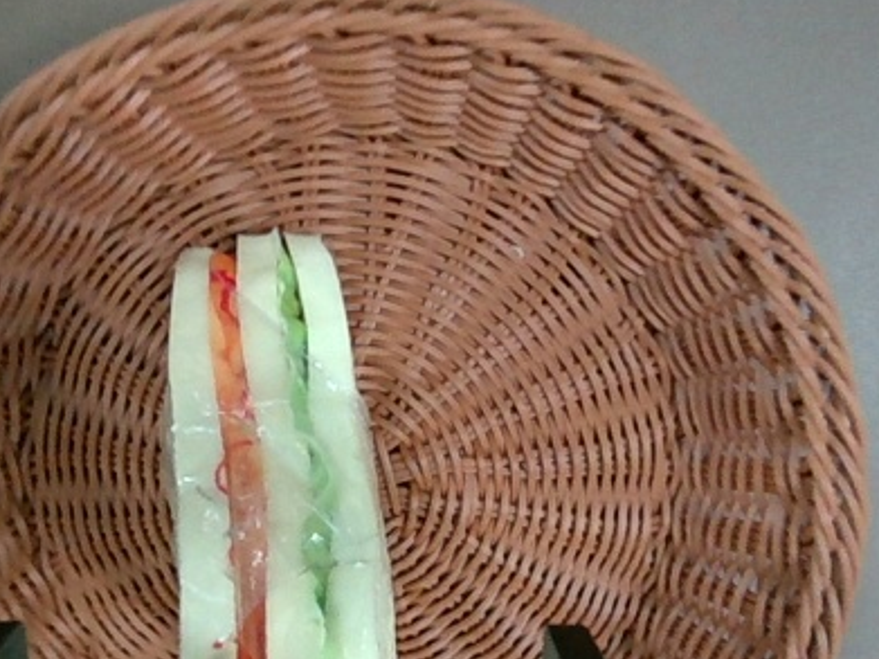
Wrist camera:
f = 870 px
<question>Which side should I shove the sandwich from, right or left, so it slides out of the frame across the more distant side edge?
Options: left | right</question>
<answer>left</answer>
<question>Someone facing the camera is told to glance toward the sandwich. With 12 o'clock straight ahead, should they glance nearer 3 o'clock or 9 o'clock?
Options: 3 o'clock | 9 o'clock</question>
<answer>3 o'clock</answer>
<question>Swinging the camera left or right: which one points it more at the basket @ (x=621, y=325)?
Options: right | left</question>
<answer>right</answer>
